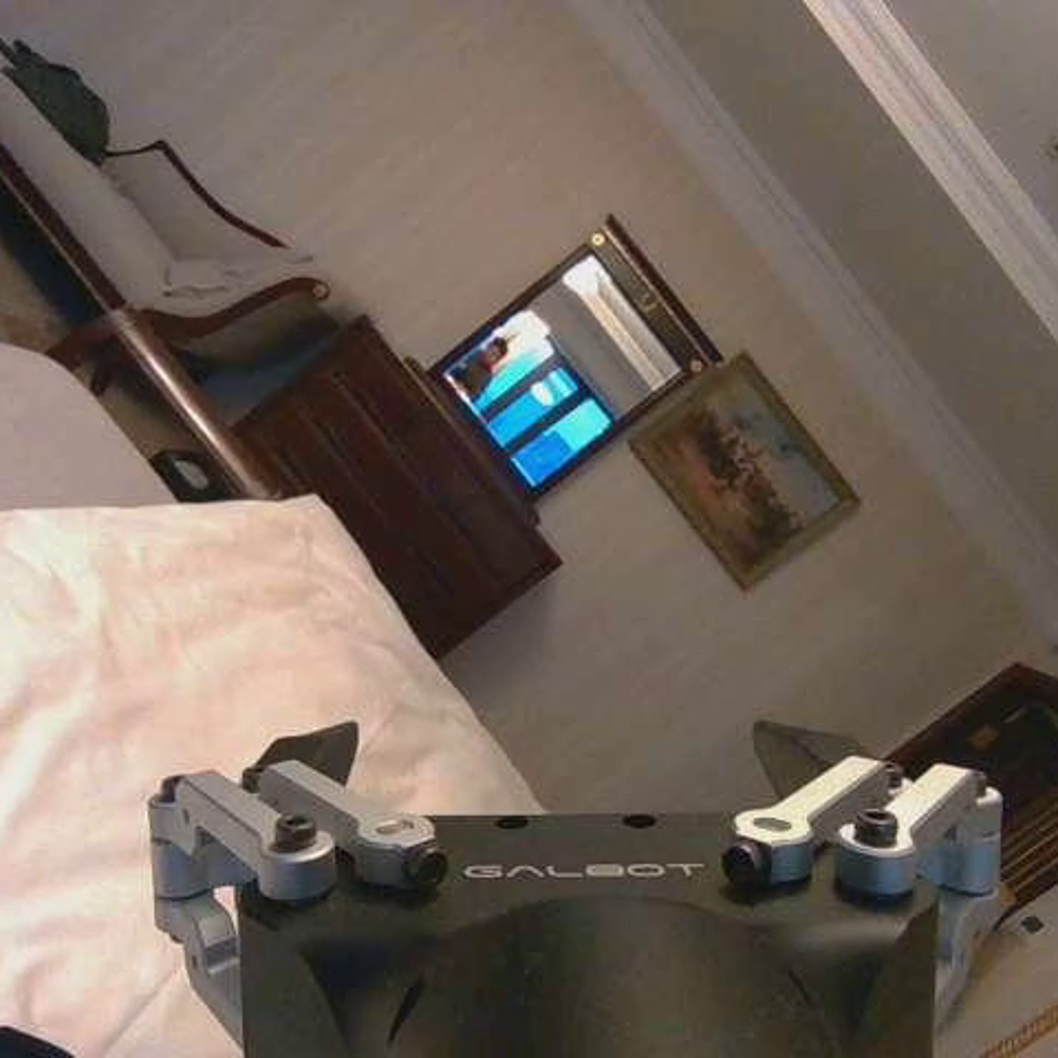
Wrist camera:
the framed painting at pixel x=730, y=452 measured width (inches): 32
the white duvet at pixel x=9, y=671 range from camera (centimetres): 64
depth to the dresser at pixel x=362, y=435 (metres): 3.13
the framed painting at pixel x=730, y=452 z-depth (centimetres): 359
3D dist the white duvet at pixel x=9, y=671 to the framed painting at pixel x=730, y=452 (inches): 128
